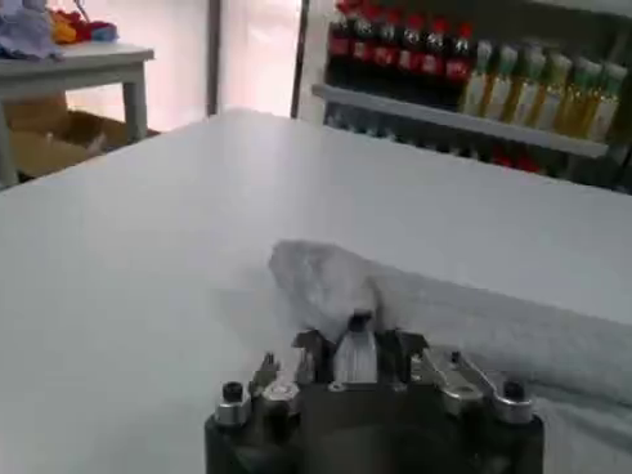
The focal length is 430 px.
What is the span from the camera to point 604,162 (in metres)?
1.176

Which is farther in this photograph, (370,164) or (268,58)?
(268,58)

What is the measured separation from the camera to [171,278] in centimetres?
24.4

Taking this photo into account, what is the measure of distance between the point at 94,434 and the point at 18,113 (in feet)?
7.406

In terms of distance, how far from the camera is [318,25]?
1.240m

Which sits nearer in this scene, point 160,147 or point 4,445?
point 4,445

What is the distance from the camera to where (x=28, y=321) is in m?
0.206

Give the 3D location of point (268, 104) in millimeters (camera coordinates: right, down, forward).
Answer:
(-229, -640, 2080)

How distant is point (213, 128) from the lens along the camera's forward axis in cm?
47.8

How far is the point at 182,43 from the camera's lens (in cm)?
204.8

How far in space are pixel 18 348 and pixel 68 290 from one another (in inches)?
1.65

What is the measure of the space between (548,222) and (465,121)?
88.5cm

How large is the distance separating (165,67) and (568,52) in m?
1.774

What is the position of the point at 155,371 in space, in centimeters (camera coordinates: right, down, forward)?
(-7.0, 5.9, 18.8)

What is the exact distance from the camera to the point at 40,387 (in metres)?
0.176

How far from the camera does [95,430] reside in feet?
0.535

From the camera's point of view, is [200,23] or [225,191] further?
[200,23]

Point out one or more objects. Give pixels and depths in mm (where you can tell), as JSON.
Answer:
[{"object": "tabletop", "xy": [115, 296], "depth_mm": 227}, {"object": "shirt", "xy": [462, 322]}]
